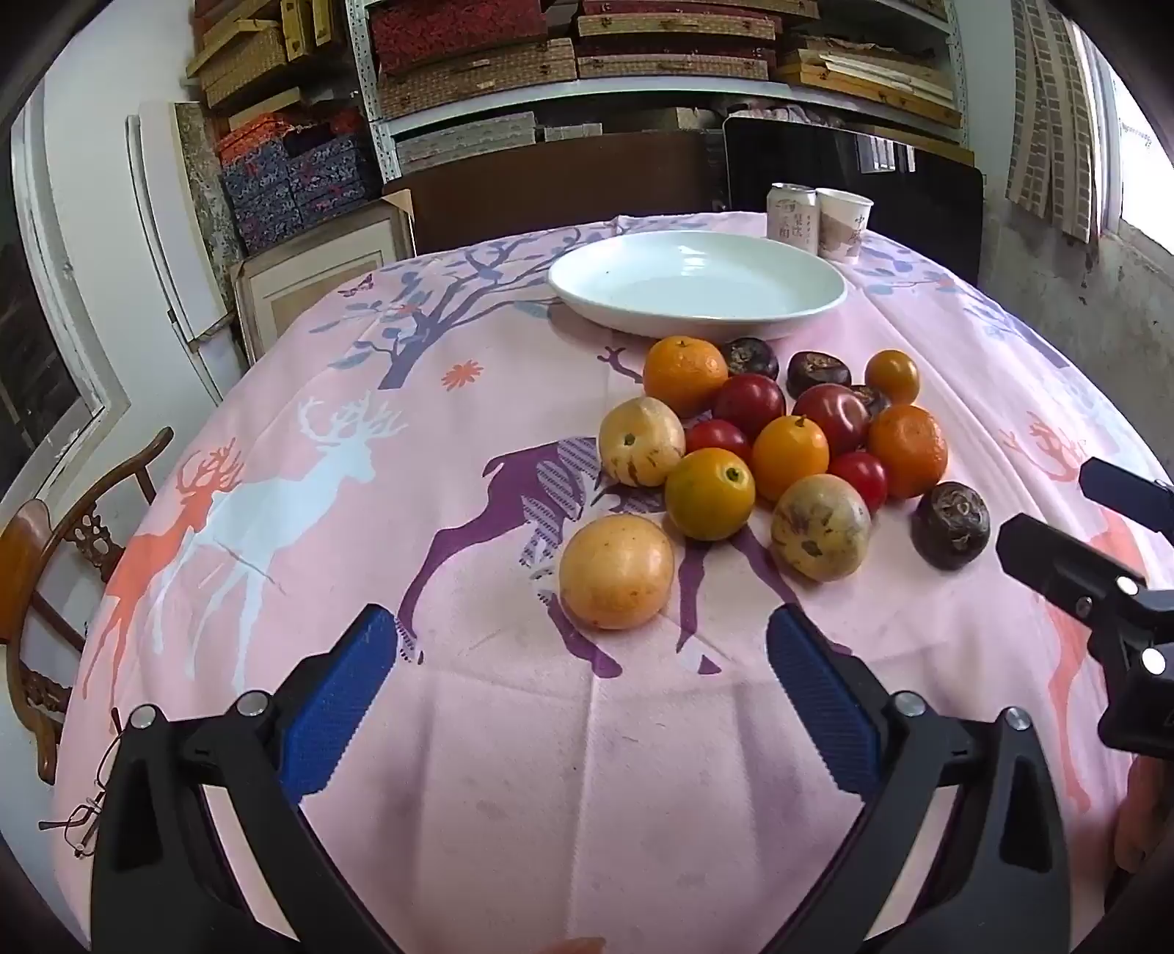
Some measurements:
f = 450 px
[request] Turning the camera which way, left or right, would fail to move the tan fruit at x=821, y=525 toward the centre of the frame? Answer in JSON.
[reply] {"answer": "left"}
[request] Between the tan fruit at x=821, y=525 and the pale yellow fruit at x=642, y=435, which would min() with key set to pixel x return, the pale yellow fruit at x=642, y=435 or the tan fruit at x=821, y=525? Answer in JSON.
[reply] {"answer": "the pale yellow fruit"}
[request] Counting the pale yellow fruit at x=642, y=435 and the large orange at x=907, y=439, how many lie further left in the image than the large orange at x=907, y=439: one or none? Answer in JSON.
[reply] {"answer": "one"}
